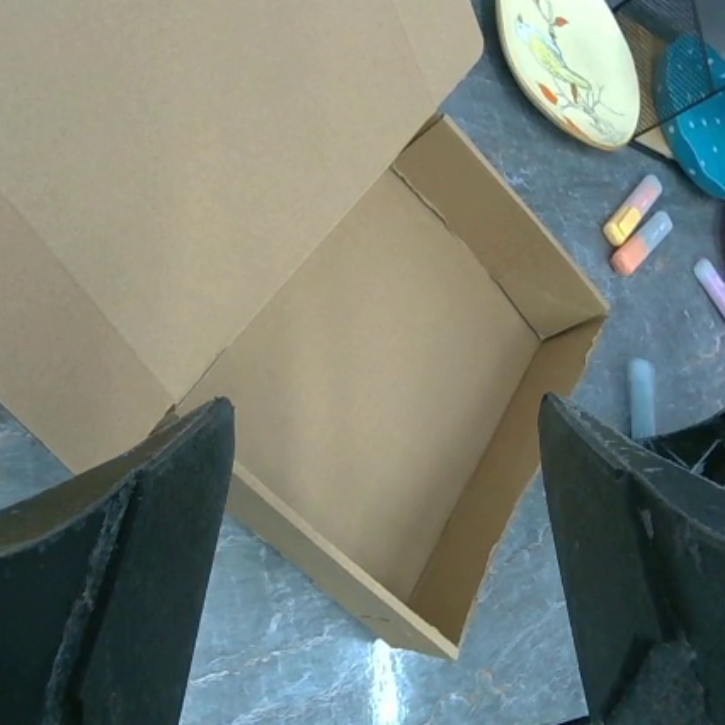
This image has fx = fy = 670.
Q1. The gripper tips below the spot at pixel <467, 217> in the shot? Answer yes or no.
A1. Yes.

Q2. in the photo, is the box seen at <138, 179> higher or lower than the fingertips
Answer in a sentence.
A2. In the photo, the box seen at <138, 179> appears higher than the fingertips.

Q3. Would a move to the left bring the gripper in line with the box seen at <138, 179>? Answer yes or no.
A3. yes

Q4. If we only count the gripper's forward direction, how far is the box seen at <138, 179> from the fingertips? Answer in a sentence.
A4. In the gripper's forward direction, the gap from the tips to the box seen at <138, 179> measures 13.3 cm.

